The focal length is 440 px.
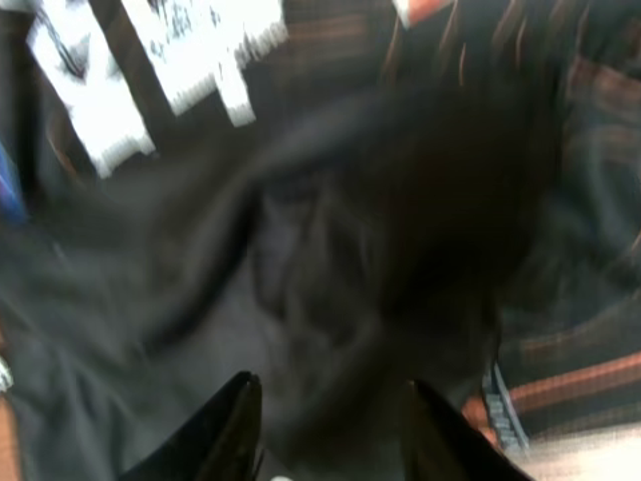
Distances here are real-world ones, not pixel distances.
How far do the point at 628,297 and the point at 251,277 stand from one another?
0.375 feet

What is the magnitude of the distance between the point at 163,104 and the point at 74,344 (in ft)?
0.388

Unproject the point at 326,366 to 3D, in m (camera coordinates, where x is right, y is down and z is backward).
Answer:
(0.002, 0.044, -0.150)

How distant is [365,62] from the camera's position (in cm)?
12.5

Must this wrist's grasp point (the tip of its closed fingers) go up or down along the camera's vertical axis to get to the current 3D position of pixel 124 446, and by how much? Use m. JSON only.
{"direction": "down", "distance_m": 0.061}

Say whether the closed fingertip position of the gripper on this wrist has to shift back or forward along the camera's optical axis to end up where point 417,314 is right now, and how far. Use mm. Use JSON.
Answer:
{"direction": "forward", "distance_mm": 39}

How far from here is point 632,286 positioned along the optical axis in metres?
0.110

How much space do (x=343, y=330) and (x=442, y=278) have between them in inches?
1.49

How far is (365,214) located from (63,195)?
0.130 metres

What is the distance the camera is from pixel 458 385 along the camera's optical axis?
13.4 centimetres

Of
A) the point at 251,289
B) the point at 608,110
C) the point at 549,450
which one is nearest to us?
the point at 608,110

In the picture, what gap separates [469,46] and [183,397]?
0.164m

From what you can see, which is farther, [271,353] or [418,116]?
[271,353]

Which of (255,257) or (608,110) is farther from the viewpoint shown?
(255,257)

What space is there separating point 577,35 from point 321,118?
0.232 ft

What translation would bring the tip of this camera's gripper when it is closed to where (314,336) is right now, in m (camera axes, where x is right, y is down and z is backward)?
(-0.004, -0.001, -0.055)

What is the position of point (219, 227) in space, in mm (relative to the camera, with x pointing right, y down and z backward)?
(-36, -4, -155)

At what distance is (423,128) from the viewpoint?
0.122m

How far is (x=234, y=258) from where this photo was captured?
0.156m

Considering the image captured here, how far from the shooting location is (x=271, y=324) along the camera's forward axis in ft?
0.510

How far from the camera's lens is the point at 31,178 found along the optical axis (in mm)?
187

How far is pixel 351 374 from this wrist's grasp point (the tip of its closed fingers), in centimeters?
5.4

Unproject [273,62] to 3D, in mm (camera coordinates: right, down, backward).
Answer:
(-15, -55, -135)

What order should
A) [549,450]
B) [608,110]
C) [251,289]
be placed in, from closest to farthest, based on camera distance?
[608,110]
[549,450]
[251,289]

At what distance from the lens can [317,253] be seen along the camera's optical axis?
143 millimetres

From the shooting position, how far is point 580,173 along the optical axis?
110 mm

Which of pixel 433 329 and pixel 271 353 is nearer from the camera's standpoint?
pixel 433 329
